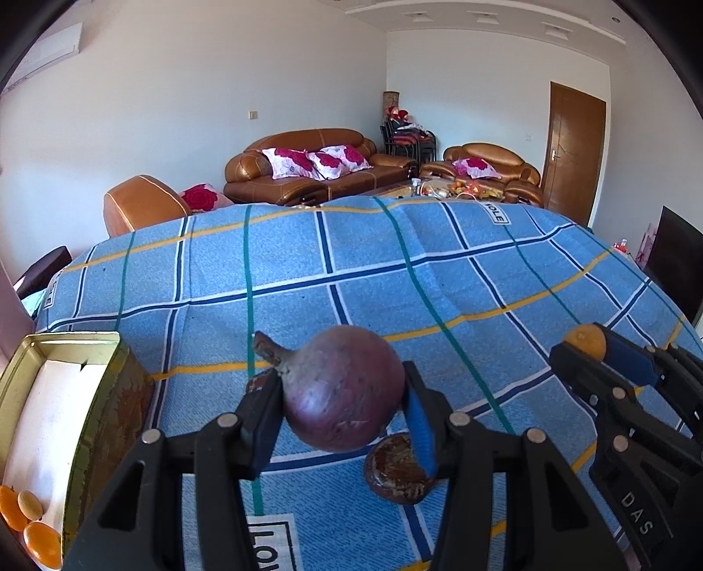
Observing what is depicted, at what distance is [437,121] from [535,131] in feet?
4.89

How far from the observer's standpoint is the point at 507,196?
232.7 centimetres

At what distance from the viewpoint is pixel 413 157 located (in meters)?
3.26

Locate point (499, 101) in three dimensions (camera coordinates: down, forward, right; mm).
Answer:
(-2759, 2484, 2153)

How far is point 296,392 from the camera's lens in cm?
8.7

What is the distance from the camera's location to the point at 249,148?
221.9cm

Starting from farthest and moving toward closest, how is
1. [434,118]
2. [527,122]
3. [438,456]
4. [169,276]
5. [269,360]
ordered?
[434,118]
[527,122]
[169,276]
[269,360]
[438,456]

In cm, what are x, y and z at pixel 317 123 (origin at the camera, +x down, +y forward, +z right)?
(-214.4, 273.0, -32.3)

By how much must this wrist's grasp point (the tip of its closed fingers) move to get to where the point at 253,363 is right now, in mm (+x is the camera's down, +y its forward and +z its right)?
(12, 57, -67)

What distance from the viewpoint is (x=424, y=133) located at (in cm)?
318.2

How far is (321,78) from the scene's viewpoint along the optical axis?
244.5cm

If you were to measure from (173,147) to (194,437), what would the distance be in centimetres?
255.1

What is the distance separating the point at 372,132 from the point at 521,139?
7.275 ft

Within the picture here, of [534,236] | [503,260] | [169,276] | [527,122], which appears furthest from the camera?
[527,122]

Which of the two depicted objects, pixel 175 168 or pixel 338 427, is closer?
pixel 338 427

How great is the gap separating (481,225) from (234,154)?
263.0 centimetres

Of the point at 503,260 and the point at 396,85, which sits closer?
the point at 503,260

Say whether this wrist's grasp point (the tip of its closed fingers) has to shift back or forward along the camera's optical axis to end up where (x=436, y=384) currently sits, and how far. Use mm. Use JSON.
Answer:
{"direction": "forward", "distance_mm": 39}

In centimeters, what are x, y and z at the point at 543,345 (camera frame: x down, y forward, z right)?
(4.0, 18.7, 17.6)

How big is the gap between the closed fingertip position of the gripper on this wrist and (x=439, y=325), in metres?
0.12

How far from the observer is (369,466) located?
4.50 inches

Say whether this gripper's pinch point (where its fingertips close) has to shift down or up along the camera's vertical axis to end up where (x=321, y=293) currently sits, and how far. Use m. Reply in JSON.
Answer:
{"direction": "up", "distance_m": 0.041}

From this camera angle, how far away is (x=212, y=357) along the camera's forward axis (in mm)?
188

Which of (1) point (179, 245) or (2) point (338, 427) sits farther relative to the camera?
(1) point (179, 245)

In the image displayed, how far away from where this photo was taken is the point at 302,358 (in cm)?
9.3

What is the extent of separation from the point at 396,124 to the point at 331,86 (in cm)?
108.6

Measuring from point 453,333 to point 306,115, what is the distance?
10.660ft
